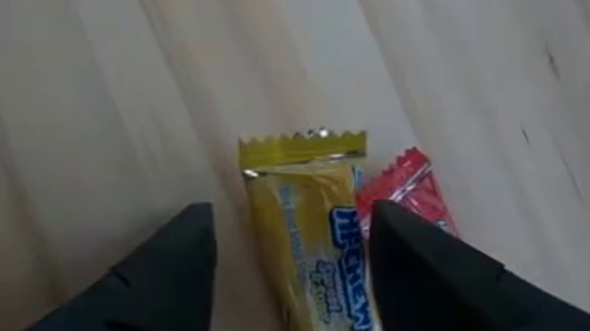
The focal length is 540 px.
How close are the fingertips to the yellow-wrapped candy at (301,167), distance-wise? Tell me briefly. Straight-line range from the fingertips to the yellow-wrapped candy at (301,167): 0.012 metres.
